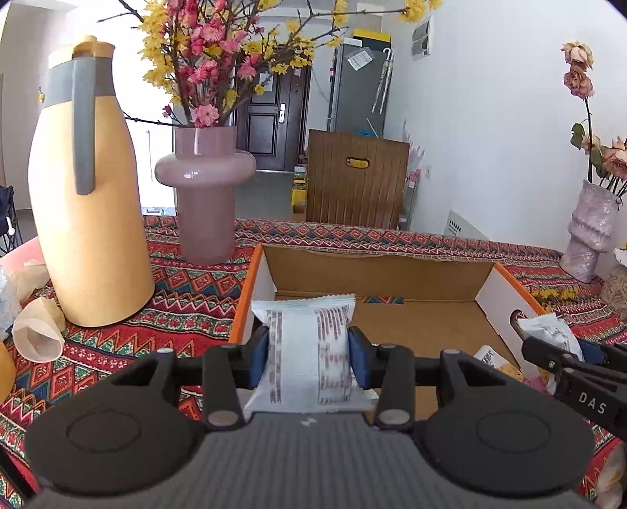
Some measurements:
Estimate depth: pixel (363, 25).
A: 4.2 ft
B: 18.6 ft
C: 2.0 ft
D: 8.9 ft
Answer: D
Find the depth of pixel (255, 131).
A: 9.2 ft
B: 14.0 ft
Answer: B
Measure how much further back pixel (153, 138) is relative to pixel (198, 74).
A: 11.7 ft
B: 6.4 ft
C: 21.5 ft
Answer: B
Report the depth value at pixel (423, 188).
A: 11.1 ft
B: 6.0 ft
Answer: B
